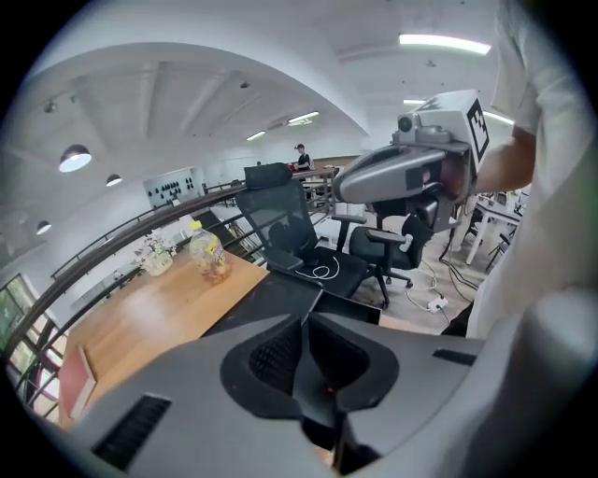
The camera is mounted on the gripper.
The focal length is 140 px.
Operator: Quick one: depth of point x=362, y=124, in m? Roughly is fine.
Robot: 3.19 m.
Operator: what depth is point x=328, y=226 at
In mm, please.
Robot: 1612 mm.
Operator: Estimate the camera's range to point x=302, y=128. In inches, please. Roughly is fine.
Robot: 179 in.
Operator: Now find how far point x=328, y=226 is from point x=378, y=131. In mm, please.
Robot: 4568 mm.
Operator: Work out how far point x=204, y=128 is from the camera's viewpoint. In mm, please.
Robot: 3461 mm.
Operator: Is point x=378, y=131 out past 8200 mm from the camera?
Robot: Nope.
